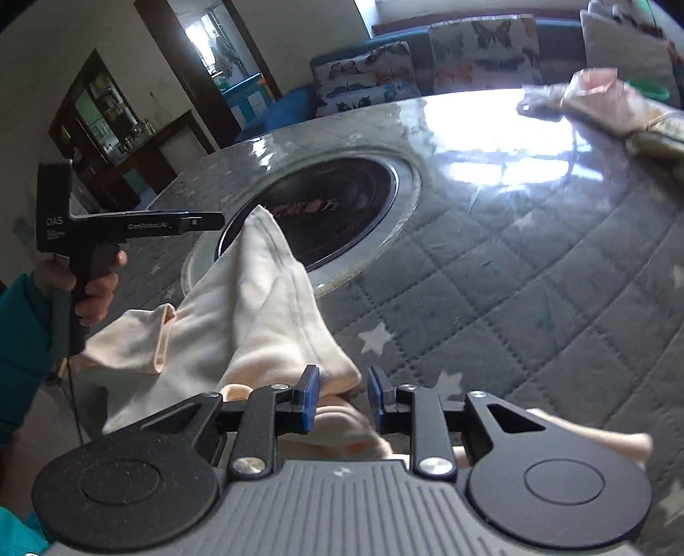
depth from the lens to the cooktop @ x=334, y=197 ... 14.1 in
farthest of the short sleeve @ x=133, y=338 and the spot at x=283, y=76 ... the spot at x=283, y=76
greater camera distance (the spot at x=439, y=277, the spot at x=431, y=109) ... the spot at x=431, y=109
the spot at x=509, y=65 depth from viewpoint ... 44.1 in
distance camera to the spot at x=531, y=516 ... 1.5 in
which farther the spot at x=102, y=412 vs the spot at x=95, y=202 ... the spot at x=95, y=202
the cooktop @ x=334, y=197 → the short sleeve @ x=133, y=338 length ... 10.9 in
